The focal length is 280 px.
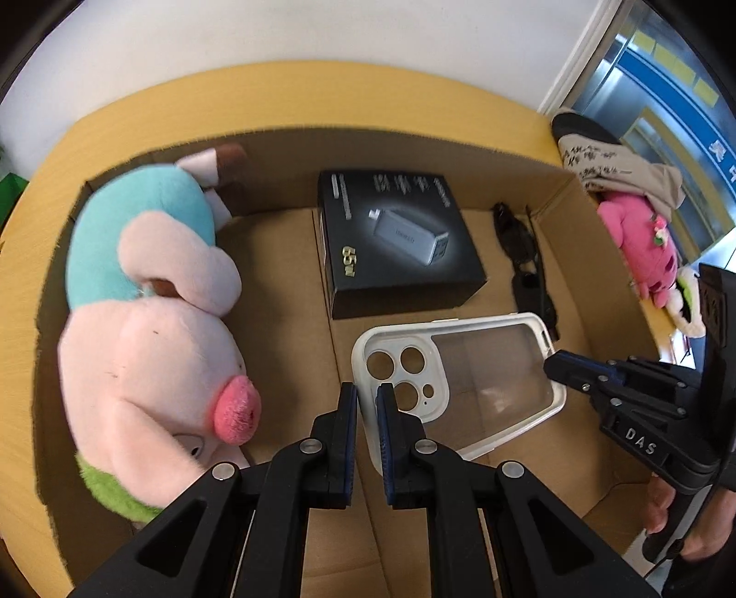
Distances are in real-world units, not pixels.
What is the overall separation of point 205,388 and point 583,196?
13.69 inches

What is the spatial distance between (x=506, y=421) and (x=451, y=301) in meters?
0.097

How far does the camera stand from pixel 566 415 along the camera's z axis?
194 mm

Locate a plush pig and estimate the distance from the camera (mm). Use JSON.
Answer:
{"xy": [152, 331], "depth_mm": 79}

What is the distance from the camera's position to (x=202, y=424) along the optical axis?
8.8cm

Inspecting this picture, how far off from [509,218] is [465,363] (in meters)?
0.166

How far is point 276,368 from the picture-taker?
0.550 ft

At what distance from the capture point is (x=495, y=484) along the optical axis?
0.063m

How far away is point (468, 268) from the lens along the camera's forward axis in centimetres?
17.1

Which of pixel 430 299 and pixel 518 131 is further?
pixel 518 131

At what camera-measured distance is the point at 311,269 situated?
198 mm

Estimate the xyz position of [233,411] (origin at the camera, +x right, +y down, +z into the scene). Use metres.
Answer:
(-0.050, 0.036, 0.097)

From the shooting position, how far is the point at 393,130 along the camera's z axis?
0.531ft

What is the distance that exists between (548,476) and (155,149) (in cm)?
37.6

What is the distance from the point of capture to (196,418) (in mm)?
85

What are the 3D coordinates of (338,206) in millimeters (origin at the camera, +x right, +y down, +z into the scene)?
(-15, -71, 170)

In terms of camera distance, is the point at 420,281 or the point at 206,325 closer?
the point at 206,325

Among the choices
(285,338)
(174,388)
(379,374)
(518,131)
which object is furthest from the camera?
(518,131)
